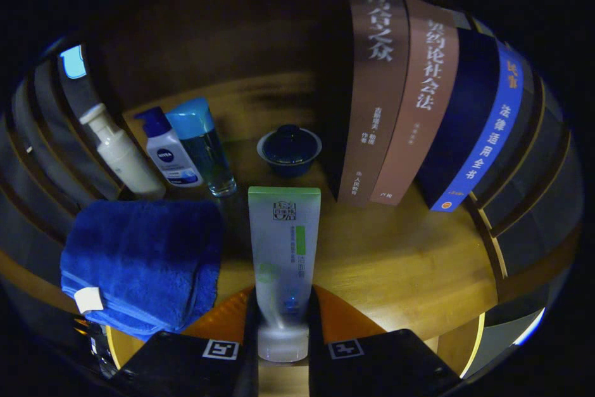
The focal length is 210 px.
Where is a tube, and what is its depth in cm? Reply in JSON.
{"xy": [283, 255], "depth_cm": 9.9}
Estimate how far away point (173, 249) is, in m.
0.15
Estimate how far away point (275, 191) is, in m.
0.09
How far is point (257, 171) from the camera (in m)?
0.28
